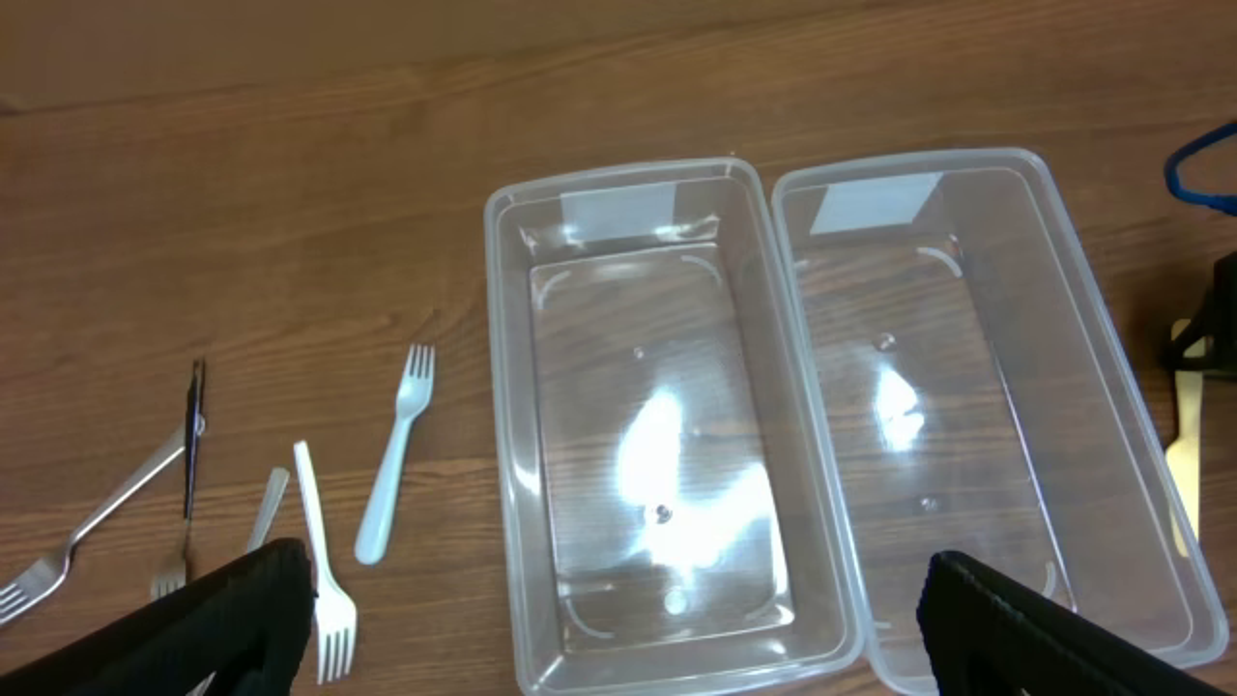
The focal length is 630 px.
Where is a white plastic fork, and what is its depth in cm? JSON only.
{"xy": [414, 393], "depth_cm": 47.5}
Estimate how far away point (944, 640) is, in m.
0.090
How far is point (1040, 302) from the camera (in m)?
0.423
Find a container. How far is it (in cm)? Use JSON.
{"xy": [818, 399], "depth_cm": 36.9}
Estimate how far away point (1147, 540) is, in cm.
35.9
